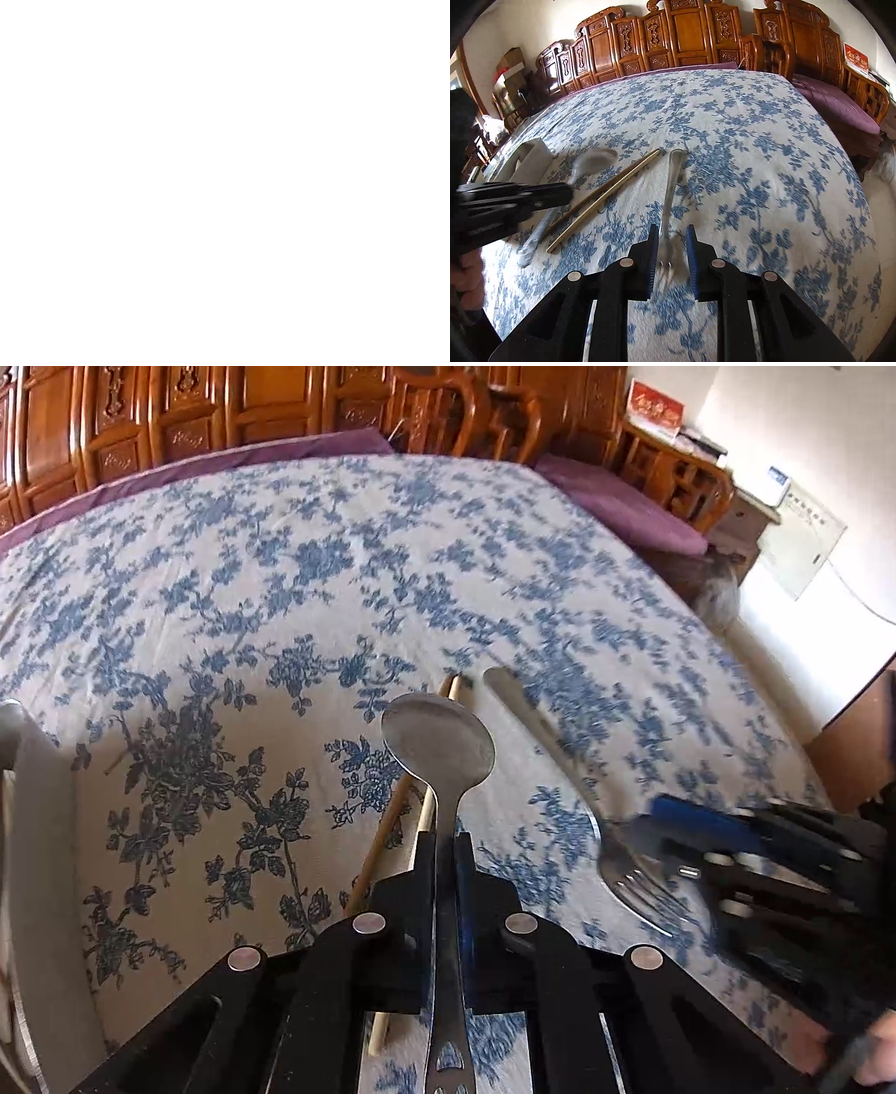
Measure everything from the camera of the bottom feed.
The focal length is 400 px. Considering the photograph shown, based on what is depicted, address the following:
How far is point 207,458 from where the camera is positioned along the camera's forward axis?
0.690 metres

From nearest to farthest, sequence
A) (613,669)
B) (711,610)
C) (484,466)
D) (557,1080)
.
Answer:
(557,1080) < (613,669) < (484,466) < (711,610)

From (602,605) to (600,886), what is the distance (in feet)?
0.793

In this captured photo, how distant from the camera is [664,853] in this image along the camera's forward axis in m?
0.149

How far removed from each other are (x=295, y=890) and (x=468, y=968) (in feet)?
0.352

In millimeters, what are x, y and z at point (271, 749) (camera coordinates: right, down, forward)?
(-86, 9, 184)

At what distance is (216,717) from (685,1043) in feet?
0.736

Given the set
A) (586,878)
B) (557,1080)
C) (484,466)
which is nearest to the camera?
(557,1080)

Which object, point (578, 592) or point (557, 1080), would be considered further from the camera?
point (578, 592)

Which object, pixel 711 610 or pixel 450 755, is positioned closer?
pixel 450 755

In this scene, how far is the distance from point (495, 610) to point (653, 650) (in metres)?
0.138

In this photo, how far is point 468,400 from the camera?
495mm

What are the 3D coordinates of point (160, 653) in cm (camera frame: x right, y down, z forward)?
(-18.1, -5.1, 20.5)

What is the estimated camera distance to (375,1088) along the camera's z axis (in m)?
0.106

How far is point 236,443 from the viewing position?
75.8cm

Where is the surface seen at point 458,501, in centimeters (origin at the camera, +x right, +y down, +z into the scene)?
(1.2, -25.2, 39.4)

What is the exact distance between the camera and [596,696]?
0.813 feet

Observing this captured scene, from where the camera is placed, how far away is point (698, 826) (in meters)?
0.145

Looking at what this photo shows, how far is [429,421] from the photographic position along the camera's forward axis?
2.159 feet

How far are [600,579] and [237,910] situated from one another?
382mm

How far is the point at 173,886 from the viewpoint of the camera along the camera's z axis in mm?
135

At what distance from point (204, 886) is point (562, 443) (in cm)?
146.0

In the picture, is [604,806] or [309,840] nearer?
[309,840]
